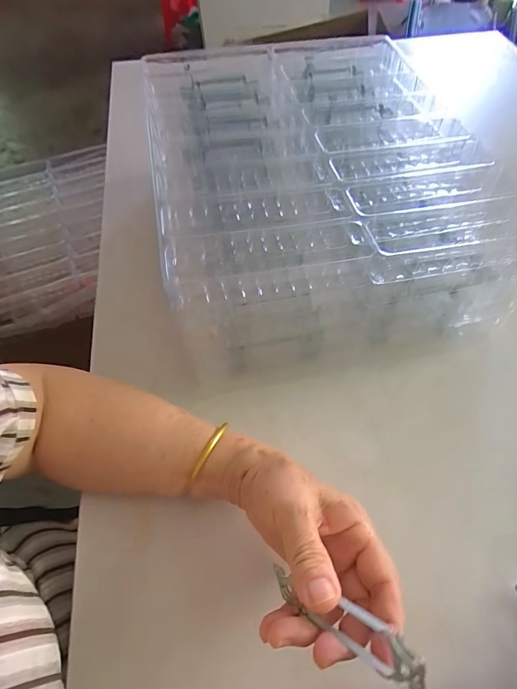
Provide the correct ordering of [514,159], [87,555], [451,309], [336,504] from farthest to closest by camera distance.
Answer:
1. [514,159]
2. [451,309]
3. [87,555]
4. [336,504]

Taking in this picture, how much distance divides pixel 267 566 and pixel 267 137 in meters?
0.444

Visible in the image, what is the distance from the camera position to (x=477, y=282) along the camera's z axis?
1.147 ft

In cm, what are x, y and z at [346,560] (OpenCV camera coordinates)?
(6.0, 14.6, 23.4)

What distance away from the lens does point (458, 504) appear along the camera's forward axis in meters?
0.319

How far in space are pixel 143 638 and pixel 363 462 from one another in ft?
0.791

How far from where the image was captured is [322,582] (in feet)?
0.660

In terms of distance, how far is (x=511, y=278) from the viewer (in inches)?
13.68

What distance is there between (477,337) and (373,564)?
301mm

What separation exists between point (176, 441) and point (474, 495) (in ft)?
0.896

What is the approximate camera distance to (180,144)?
1.446ft

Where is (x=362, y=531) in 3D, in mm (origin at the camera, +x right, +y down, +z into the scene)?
(70, 127, 235)

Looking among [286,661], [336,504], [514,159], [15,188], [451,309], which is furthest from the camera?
[15,188]

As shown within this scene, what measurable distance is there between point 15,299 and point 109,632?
621 mm

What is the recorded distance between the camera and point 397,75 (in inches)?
20.02

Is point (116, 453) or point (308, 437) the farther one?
point (308, 437)

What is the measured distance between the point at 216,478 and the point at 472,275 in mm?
289

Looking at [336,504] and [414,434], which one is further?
[414,434]

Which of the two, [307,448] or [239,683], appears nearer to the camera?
[239,683]

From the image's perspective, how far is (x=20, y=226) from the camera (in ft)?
2.732

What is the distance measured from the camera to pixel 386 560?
0.734 ft

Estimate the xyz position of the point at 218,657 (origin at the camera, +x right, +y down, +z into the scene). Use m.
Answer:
(-0.032, 0.252, 0.279)

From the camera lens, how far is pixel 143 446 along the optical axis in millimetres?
303
